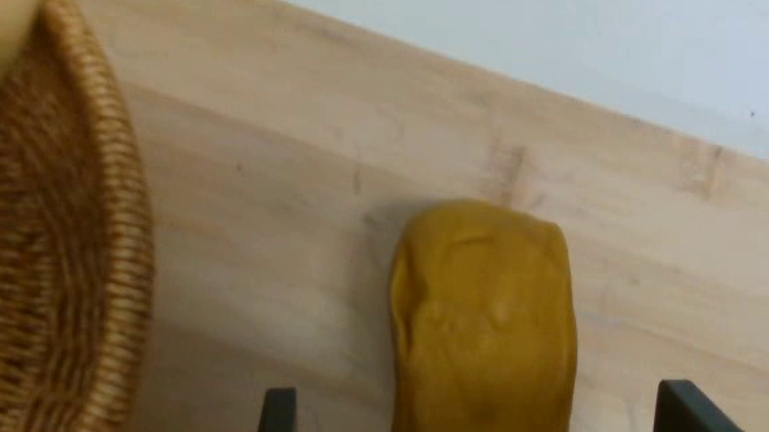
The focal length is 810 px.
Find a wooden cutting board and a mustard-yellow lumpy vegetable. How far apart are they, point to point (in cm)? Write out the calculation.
Wooden cutting board: pixel (312, 195), depth ≈ 27.9 cm
Mustard-yellow lumpy vegetable: pixel (485, 354), depth ≈ 23.6 cm
Difference in the image plane ≈ 7.4 cm
Depth difference = 27.9 - 23.6 = 4.3 cm
Straight-line distance = sqrt(difference in the image plane^2 + depth difference^2) = sqrt(7.4^2 + 4.3^2) = 8.6 cm
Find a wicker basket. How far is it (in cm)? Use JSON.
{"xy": [34, 370], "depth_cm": 26.1}
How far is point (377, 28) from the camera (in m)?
0.30
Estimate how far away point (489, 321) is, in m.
0.24
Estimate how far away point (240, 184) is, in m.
0.28
